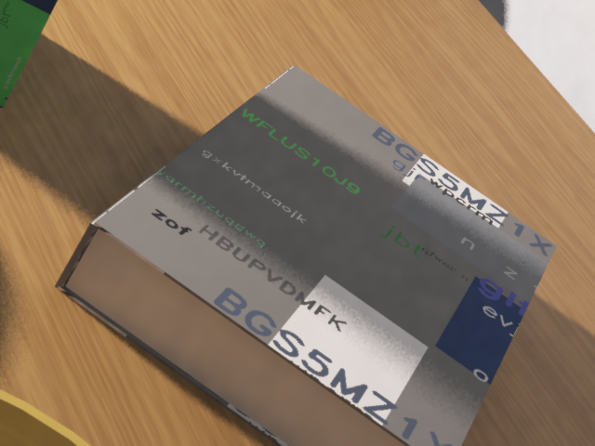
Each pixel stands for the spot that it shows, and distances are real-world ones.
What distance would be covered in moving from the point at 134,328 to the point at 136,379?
20mm

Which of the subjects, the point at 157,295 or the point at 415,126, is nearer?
the point at 157,295

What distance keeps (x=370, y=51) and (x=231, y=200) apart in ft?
0.860

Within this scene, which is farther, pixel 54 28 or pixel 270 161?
pixel 54 28

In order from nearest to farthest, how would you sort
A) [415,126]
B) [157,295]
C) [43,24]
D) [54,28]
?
[157,295], [43,24], [54,28], [415,126]

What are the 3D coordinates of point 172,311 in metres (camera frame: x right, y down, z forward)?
(-0.037, 0.027, 0.463)

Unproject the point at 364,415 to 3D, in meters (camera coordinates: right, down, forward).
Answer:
(0.020, 0.056, 0.452)

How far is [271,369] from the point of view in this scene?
0.459 meters

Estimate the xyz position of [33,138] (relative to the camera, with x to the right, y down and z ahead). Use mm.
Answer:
(-91, -29, 532)

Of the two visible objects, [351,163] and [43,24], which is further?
[351,163]

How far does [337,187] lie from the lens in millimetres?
557

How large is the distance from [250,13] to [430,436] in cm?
30.8

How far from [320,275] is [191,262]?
5.2 centimetres

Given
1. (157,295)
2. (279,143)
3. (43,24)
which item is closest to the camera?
(157,295)

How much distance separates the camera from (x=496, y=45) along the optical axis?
857mm

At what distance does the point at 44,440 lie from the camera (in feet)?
1.160

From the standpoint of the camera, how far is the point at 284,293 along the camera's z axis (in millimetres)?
481

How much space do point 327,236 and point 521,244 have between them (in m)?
0.106

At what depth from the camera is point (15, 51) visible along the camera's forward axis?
525 mm

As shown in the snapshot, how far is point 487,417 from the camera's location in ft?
1.770

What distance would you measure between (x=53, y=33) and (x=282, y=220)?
142mm

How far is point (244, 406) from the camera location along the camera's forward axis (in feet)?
1.530

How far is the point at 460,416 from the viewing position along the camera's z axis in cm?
47.7
